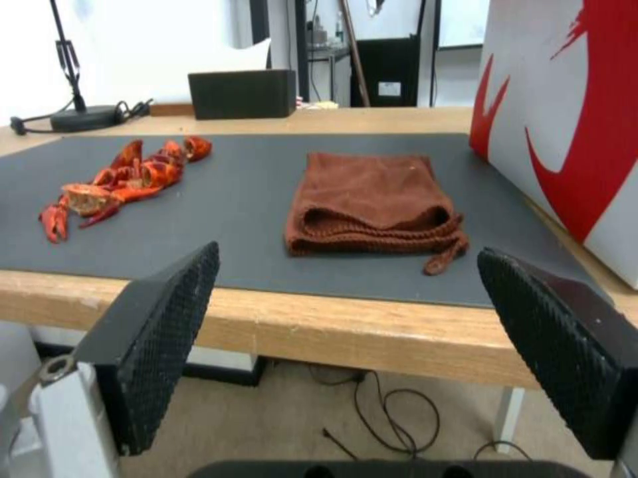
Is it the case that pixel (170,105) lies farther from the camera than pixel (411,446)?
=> No
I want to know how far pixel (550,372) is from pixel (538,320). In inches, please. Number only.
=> 0.4
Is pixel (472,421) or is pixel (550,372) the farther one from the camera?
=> pixel (472,421)
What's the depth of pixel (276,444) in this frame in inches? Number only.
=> 41.0
